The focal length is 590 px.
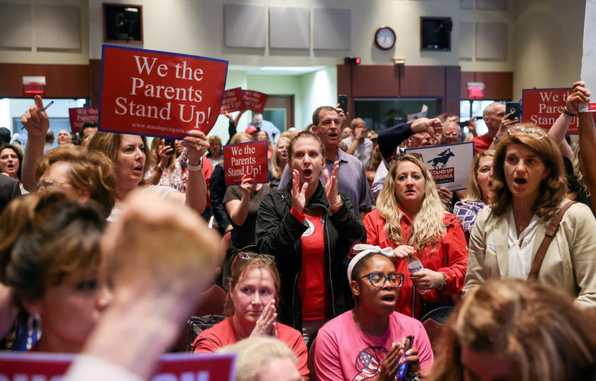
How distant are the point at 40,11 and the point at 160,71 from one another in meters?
10.4

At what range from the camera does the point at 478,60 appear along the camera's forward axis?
14805mm

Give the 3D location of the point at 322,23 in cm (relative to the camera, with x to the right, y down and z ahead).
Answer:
(54, -369, 1305)

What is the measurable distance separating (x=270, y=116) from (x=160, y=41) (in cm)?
386

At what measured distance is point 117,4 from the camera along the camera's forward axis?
38.7 ft

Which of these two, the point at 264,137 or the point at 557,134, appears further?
the point at 264,137

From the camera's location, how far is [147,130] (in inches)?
118

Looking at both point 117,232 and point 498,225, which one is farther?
point 498,225

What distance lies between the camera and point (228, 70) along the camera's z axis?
12.9m

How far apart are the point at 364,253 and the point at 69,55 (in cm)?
1114

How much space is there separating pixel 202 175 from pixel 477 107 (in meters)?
13.4

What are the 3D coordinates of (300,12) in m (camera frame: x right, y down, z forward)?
(0.06, -3.91, 12.94)

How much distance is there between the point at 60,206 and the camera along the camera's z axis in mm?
872

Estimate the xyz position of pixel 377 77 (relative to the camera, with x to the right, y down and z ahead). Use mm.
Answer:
(1831, -2593, 13547)

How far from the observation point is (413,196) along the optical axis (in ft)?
11.8

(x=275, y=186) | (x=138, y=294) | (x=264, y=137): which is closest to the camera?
(x=138, y=294)

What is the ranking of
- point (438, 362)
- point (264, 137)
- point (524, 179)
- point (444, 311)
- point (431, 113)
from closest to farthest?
point (438, 362) → point (524, 179) → point (444, 311) → point (264, 137) → point (431, 113)

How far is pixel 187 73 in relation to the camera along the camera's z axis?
3129 millimetres

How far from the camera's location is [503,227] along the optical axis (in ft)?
8.57

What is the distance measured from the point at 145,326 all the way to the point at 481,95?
46.9ft

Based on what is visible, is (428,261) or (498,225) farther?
(428,261)

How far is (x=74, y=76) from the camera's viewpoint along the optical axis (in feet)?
40.7

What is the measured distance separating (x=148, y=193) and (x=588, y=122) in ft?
9.44
